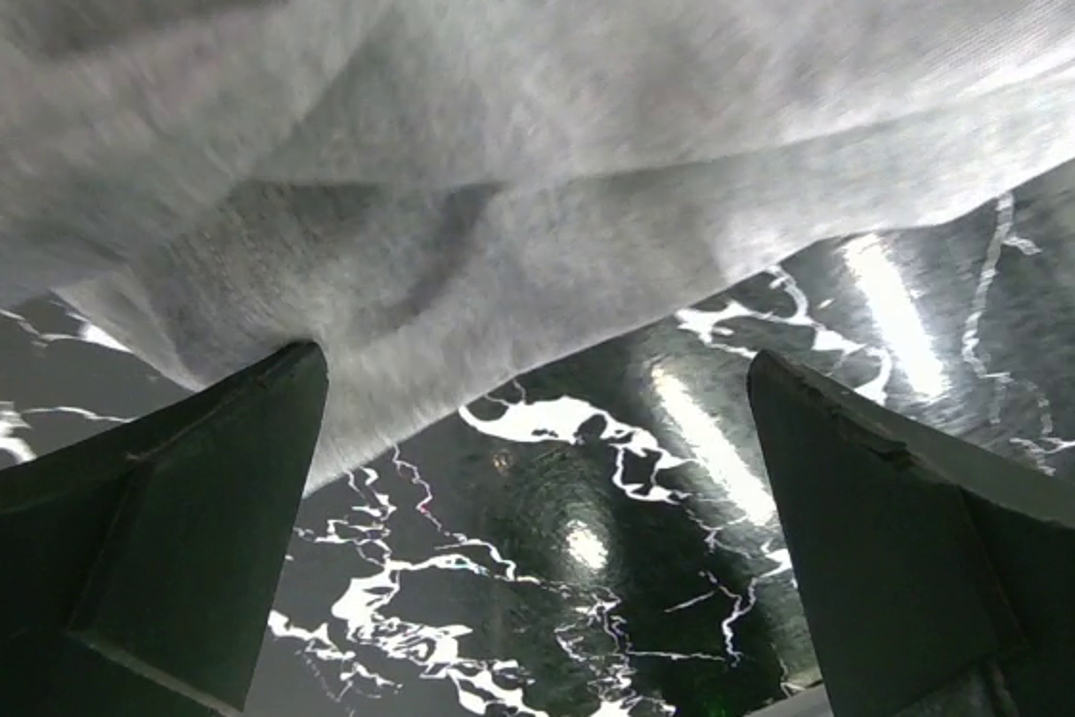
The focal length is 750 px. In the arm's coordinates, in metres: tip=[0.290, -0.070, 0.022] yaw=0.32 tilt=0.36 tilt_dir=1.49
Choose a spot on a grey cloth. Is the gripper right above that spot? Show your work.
Grey cloth: at (448, 96)
Spot straight below the gripper: (532, 352)
Error right in the image ~ -0.013 m
Error up in the image ~ 0.055 m
Image right, in the arm's axes = (cos(yaw), sin(yaw)) = (cos(0.32), sin(0.32)) = (0.949, 0.315)
Image up, in the arm's axes = (-sin(yaw), cos(yaw)) = (-0.315, 0.949)
Move = error right * image right + error up * image up = -0.013 * (0.949, 0.315) + 0.055 * (-0.315, 0.949) = (-0.030, 0.048) m
Target = tip + move = (0.290, -0.070) + (-0.030, 0.048) = (0.260, -0.022) m
Distance to move = sqrt((-0.030)**2 + 0.048**2) = 0.057 m
Lined up (within 0.02 m)? 0.057 >= 0.02, so no
